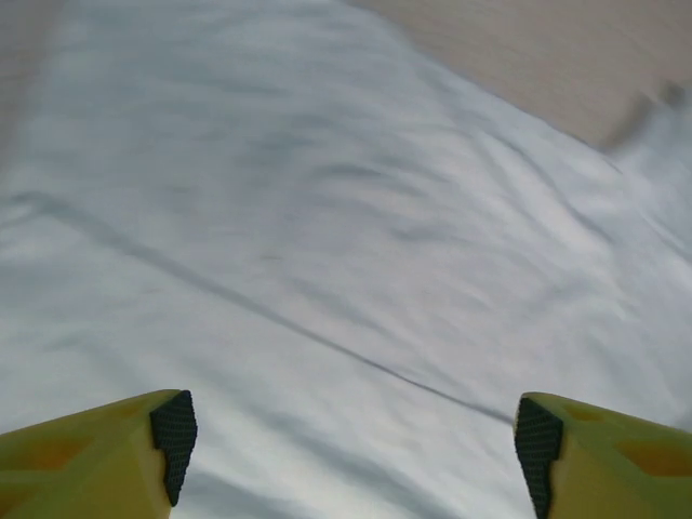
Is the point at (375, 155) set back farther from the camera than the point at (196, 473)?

Yep

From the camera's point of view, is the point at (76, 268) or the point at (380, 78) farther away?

The point at (380, 78).

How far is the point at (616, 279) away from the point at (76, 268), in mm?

It comes to 387 mm.

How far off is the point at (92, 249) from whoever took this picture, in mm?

I'd estimate 217 mm.

